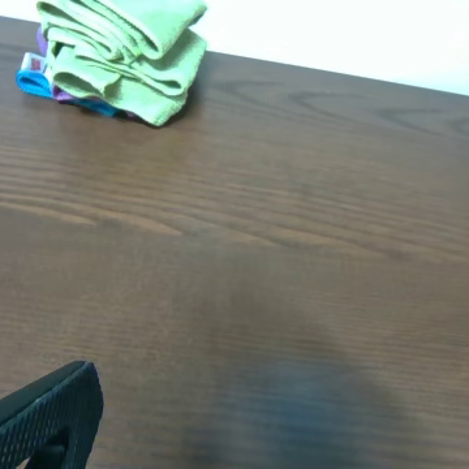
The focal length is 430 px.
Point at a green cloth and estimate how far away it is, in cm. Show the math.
Pixel: (127, 50)
Edges: (48, 62), (199, 62)
Span in pixels = 199 − 48 = 151 px
True span ≈ 13.9 cm
Depth = focal length × true span / span in pixels = 430 × 13.9 / 151 = 39.6 cm
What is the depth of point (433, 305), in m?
0.311
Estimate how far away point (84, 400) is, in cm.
8.9
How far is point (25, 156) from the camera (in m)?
0.348
